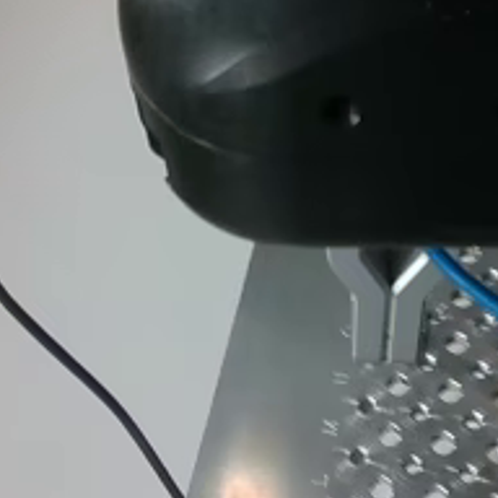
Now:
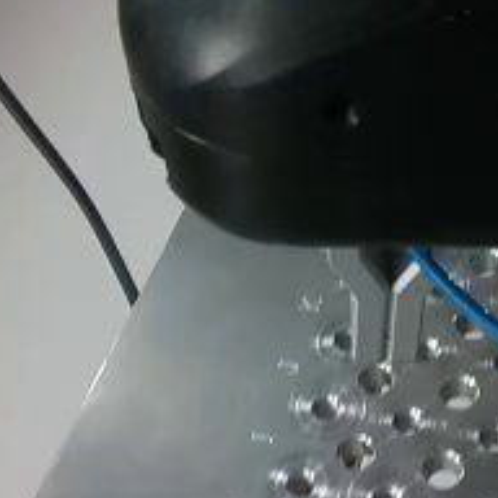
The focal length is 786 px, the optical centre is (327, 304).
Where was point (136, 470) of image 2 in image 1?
out of view
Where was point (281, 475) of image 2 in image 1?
out of view
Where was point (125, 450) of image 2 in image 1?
out of view
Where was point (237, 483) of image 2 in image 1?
out of view
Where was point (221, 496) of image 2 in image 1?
out of view
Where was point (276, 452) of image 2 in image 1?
out of view
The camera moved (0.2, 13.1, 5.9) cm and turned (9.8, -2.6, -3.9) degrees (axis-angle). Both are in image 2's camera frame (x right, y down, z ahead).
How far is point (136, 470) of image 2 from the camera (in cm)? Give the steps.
In image 1: out of view, so can't triangulate
Depth: about 19.0 cm
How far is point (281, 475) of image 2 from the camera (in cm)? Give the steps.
In image 1: out of view, so can't triangulate
Depth: about 18.2 cm
